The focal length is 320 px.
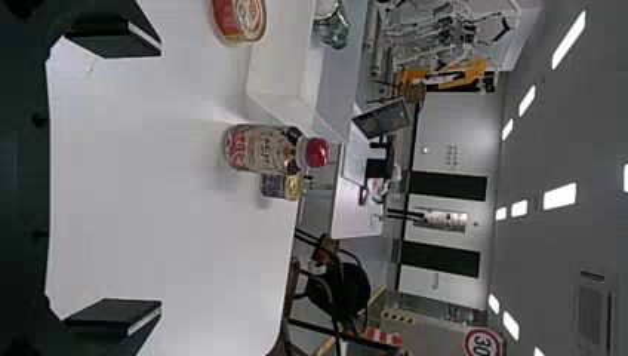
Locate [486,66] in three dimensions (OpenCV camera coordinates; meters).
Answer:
(2.821, -1.861, 5.381)

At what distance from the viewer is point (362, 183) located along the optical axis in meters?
1.598

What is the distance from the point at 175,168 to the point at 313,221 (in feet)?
8.529

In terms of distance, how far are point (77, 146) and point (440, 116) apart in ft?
27.602

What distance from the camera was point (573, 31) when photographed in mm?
4586

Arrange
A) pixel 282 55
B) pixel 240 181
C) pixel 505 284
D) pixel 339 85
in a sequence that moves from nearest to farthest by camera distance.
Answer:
pixel 282 55 → pixel 240 181 → pixel 339 85 → pixel 505 284

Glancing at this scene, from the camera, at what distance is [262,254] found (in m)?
0.551

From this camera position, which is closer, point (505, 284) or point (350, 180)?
point (350, 180)

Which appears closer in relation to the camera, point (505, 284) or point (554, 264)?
point (554, 264)

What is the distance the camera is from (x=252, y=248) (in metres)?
0.517

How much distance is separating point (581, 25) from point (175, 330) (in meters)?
5.950

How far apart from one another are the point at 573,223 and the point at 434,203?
411.1 centimetres

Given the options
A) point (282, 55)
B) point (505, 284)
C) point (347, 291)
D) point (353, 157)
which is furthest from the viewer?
point (505, 284)

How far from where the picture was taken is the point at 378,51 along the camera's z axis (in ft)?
14.855

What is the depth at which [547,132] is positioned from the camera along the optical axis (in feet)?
16.984

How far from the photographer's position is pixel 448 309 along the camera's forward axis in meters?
8.003

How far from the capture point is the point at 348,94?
0.676 meters

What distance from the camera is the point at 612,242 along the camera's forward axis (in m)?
3.148

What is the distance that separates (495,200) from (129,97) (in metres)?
8.558

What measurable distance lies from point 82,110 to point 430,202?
8.406 m

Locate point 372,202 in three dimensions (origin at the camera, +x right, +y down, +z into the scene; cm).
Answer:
(31.0, 15.1, 187.1)

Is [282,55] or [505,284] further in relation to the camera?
[505,284]

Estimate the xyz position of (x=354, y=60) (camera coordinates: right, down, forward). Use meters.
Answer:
(0.076, -0.249, 0.688)
